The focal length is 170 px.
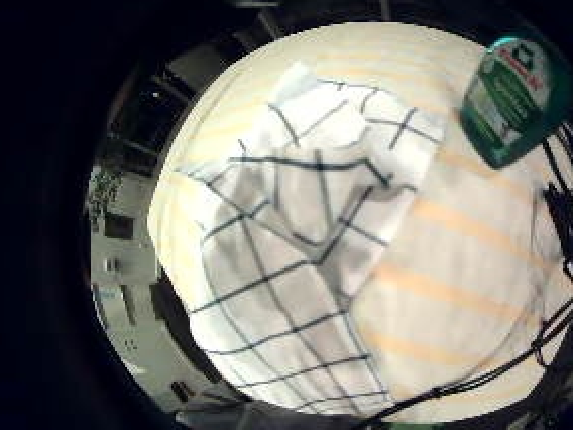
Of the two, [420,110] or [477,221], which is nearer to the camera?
[477,221]

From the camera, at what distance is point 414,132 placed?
125 mm

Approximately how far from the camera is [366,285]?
0.133 metres

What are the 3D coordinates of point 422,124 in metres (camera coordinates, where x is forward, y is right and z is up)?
(0.120, 0.140, 0.107)

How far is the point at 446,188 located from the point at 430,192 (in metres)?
0.018

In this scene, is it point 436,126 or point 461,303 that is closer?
point 461,303

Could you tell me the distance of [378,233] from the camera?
0.133 m

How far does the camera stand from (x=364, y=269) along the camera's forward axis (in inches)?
5.28

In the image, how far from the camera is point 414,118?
4.97 inches

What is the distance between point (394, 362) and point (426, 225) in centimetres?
14.7

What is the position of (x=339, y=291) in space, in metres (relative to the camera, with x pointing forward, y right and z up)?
(0.141, 0.047, -0.074)

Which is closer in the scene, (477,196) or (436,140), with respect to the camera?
(477,196)

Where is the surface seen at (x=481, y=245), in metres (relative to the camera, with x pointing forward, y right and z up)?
(0.071, 0.169, -0.027)

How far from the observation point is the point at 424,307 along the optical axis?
96mm

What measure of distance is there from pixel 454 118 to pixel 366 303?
239mm

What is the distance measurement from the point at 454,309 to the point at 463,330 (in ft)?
0.091

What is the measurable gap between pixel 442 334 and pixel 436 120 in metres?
0.236

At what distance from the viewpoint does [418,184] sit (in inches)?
4.68

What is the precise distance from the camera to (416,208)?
0.388 feet

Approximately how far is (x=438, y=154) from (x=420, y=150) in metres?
0.021

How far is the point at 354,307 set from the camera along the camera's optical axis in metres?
0.137
